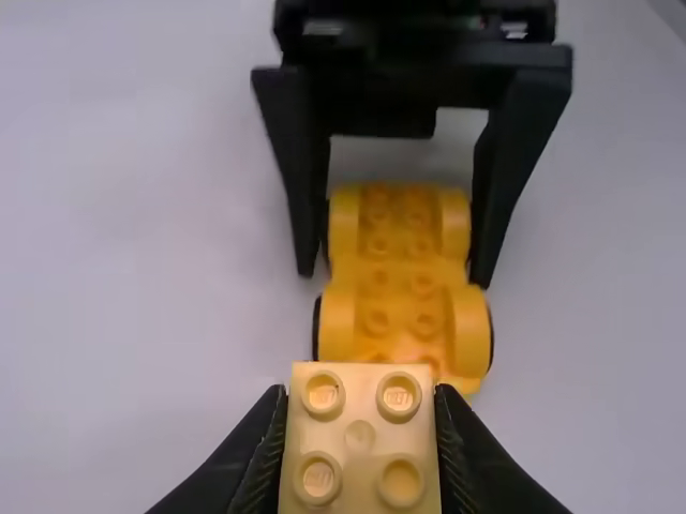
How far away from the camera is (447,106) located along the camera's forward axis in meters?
0.163

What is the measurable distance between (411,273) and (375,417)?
77 millimetres

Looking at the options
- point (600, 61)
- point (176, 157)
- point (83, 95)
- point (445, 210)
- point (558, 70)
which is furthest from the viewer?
point (600, 61)

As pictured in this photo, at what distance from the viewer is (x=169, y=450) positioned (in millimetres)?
141

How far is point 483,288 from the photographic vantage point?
162 mm

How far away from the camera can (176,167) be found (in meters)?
0.224

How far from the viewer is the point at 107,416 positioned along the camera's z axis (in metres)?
0.148

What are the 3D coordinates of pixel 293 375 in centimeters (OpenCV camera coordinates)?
(-1.3, 2.6, 9.5)

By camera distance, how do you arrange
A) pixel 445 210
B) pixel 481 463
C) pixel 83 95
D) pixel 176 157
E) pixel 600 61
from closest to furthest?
pixel 481 463, pixel 445 210, pixel 176 157, pixel 83 95, pixel 600 61

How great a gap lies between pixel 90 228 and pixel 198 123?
0.289 ft

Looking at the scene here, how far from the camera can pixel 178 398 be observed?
0.152 m

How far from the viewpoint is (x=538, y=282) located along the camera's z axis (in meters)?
0.181

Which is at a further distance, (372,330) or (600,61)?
(600,61)

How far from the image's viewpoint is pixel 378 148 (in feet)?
0.762

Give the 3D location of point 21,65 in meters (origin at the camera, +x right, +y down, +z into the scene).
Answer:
(-0.227, -0.134, 0.285)

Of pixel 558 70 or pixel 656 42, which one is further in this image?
pixel 656 42

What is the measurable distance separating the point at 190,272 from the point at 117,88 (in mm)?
166

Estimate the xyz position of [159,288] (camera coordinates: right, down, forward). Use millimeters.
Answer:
(-83, 12, 180)

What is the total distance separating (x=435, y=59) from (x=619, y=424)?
0.141 m

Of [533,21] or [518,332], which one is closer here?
[533,21]

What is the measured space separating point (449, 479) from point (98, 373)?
14.1 centimetres

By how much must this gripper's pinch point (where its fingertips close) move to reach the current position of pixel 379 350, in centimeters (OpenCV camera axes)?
(0.9, -0.4, 4.6)

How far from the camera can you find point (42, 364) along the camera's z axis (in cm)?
15.9

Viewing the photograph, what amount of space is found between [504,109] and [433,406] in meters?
0.101

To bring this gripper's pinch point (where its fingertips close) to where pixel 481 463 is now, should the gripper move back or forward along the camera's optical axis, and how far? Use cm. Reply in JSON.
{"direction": "back", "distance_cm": 3.4}

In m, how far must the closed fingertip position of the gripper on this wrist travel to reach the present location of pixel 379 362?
0.045

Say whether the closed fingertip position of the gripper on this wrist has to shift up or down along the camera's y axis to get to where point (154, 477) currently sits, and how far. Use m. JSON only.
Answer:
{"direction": "down", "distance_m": 0.037}
